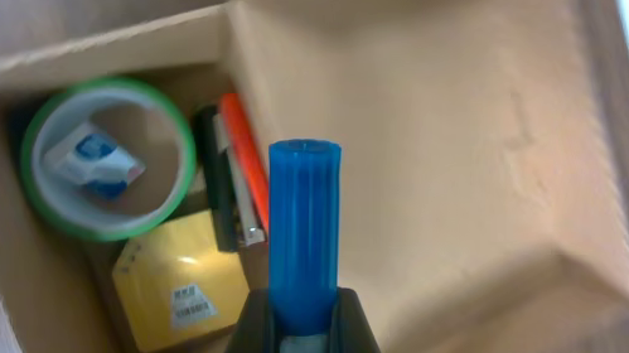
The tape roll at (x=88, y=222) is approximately 91 mm in width.
